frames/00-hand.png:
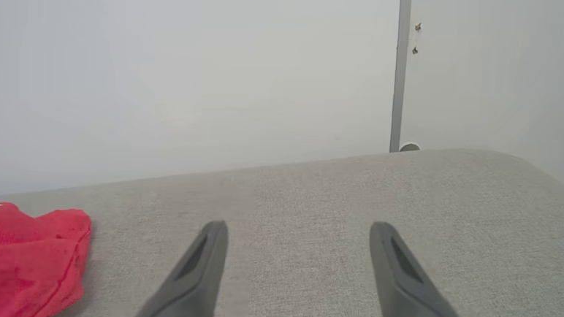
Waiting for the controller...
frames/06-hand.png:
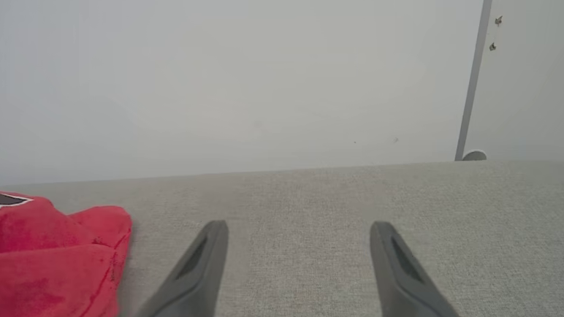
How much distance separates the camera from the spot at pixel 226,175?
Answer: approximately 16.3 inches
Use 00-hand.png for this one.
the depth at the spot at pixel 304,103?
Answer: approximately 24.0 inches
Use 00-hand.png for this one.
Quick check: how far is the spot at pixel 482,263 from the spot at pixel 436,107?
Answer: approximately 19.1 inches
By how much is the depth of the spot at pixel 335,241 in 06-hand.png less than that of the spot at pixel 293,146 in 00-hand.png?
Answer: 14.1 inches
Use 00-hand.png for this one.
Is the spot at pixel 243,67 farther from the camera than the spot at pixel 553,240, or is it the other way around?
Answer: the spot at pixel 243,67
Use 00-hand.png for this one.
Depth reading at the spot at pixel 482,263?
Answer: approximately 11.1 inches
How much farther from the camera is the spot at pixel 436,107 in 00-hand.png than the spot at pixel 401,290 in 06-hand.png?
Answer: 24.8 inches
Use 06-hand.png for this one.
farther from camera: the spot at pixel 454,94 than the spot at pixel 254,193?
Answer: yes
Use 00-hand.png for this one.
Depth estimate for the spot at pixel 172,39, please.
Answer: approximately 21.7 inches
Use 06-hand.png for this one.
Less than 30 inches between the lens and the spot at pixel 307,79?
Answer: yes
